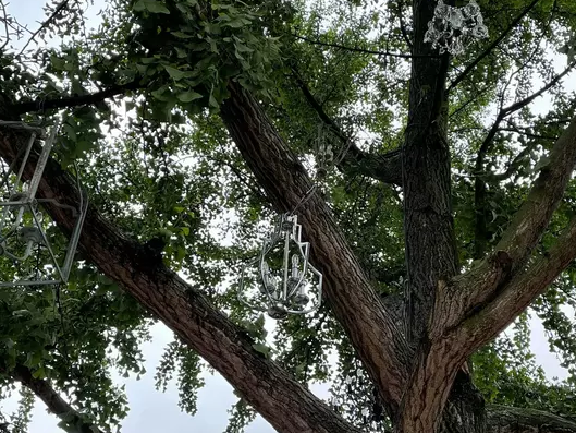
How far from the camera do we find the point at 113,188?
245 inches

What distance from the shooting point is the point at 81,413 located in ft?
17.7

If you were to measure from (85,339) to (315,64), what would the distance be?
2788 mm

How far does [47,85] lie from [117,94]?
38 centimetres

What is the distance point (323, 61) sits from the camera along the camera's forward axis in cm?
671

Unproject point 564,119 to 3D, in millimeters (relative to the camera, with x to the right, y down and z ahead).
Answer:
(2180, -762, 6399)

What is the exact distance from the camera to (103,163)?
641 centimetres

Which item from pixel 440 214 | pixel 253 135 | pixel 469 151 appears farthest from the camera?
pixel 469 151

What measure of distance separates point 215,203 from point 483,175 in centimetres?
225

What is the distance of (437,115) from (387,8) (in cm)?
149

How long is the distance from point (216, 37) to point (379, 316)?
1885 mm

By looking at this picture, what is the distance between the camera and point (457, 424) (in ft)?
14.8

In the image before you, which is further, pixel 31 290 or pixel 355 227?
pixel 355 227

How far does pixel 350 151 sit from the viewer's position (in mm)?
6225

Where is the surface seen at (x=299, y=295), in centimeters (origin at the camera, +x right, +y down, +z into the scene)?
(6, 38, 388)

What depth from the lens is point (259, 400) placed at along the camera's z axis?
13.8ft

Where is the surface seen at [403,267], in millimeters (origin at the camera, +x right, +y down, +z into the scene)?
(961, 427, 6736)

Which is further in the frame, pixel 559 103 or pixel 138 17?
pixel 559 103

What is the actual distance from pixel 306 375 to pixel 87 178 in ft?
8.08

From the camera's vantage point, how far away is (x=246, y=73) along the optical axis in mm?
3609

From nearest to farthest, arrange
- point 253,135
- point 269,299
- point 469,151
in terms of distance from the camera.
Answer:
point 269,299, point 253,135, point 469,151

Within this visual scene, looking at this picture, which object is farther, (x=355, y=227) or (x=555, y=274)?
(x=355, y=227)

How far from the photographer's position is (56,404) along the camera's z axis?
5.56 m
